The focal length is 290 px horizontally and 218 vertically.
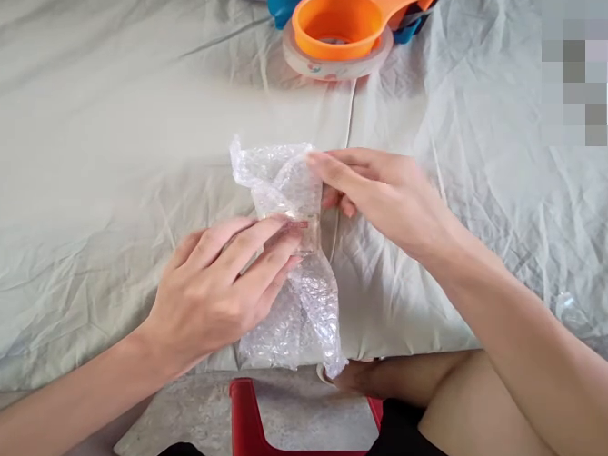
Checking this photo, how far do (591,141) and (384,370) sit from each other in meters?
0.487

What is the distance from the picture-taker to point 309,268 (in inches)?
8.99

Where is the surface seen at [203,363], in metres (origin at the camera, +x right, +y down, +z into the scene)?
(-0.090, 0.159, 0.242)

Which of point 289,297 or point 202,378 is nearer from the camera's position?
point 289,297

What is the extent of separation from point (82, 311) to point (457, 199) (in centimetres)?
38.2

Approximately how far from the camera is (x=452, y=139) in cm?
31.0

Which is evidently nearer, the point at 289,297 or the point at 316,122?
the point at 289,297

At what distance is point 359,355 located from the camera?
26.6 centimetres

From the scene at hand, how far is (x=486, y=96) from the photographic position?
32.1 centimetres

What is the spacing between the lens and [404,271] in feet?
0.935

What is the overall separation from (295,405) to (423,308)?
662mm

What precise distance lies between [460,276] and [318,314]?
3.99 inches

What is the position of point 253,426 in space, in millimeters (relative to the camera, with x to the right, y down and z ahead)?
(-100, 507, 540)

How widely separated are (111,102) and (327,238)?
28.1 centimetres

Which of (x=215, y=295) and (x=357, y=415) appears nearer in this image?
(x=215, y=295)

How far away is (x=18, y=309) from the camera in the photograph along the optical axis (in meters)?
0.229

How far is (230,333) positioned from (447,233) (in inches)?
6.26

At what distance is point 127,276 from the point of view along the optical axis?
0.247m

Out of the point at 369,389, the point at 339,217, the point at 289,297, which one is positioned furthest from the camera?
the point at 369,389

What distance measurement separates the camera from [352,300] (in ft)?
0.894

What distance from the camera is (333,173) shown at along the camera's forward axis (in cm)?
20.3

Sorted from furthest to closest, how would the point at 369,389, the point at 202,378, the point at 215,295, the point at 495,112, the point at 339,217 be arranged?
the point at 202,378 → the point at 369,389 → the point at 495,112 → the point at 339,217 → the point at 215,295

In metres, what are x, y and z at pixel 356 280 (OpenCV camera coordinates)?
(0.047, 0.065, 0.275)
